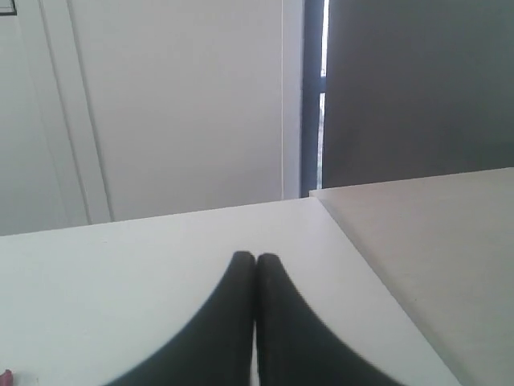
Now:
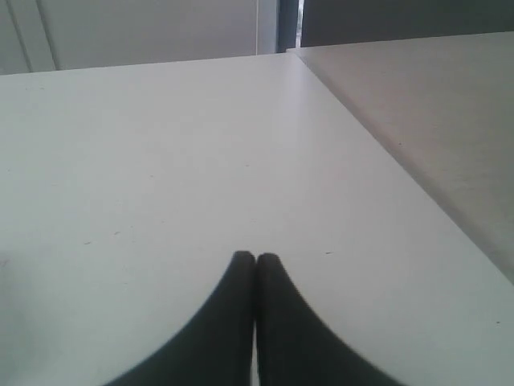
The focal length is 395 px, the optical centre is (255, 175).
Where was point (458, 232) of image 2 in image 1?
out of view
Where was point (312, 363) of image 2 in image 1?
on the gripper
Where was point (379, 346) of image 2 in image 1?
out of view
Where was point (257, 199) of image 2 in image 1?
hidden
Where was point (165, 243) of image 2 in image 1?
out of view
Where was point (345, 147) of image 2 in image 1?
[365, 305]
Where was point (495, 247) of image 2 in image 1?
out of view
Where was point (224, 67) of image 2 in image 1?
[256, 213]
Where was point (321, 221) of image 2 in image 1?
out of view
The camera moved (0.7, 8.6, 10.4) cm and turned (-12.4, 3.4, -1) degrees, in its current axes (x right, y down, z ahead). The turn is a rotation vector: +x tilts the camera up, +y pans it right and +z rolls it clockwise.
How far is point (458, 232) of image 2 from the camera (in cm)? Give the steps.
Match in image 1: out of view, so can't triangulate
Estimated depth: about 33.3 cm
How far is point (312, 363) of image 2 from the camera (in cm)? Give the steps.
Match in image 1: it moves with the camera, so can't triangulate
Estimated depth: about 6.1 cm
